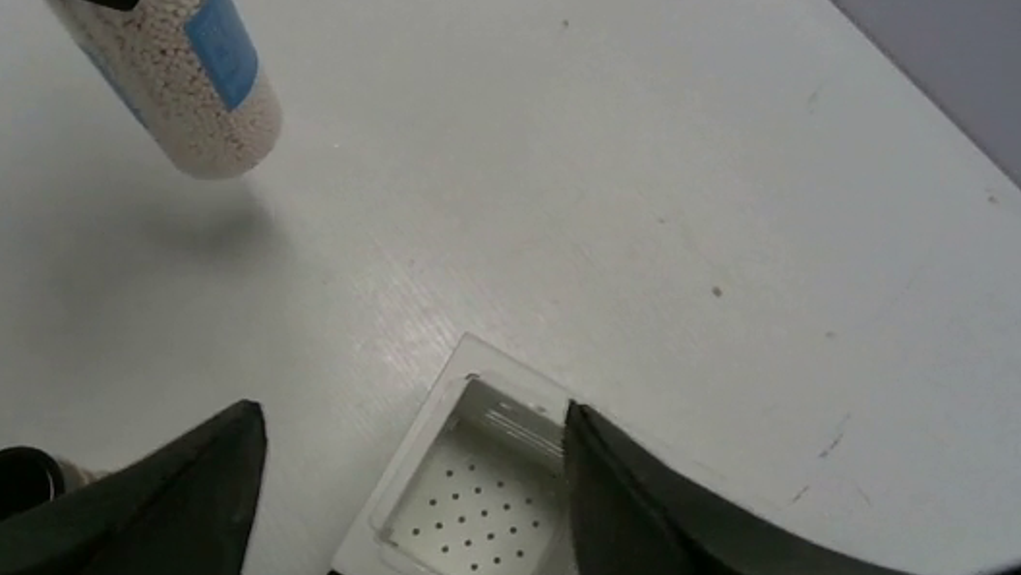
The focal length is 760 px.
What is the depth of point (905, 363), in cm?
46.0
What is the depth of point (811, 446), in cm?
44.2
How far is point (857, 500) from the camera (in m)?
0.435
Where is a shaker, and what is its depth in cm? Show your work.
Position in the image: (184, 74)
Edges: (90, 58), (235, 4)
Apparent size = sqrt((235 - 90)^2 + (58 - 4)^2) = 155 px
Physical size ≈ 5.8 cm
Depth = focal length * physical size / apparent size = 760 * 5.8 / 155 = 28.4 cm
